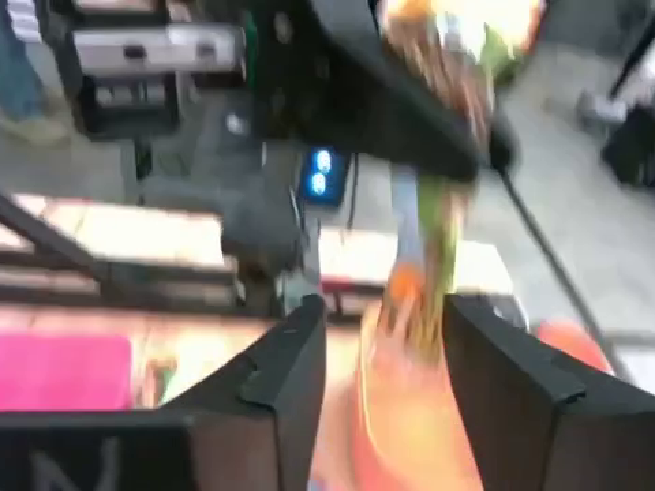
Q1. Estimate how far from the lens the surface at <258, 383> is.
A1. Around 66 mm.

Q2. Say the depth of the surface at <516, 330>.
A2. Looks like 83 mm.

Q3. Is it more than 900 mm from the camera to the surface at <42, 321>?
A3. No.

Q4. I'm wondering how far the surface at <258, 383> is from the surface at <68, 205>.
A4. Around 684 mm, point to point.

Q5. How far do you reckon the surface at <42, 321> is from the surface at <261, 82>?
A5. About 493 mm.

